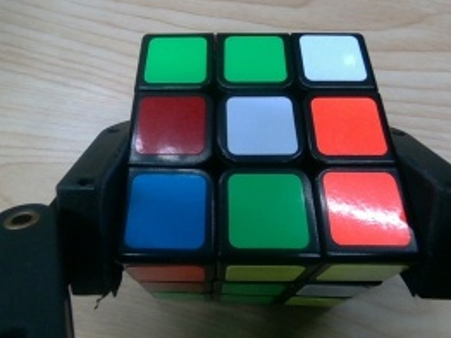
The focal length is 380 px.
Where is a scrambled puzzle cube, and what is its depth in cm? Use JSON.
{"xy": [265, 221], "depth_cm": 6.3}
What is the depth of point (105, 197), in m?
0.062
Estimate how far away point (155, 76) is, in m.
0.079
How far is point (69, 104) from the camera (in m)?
0.153
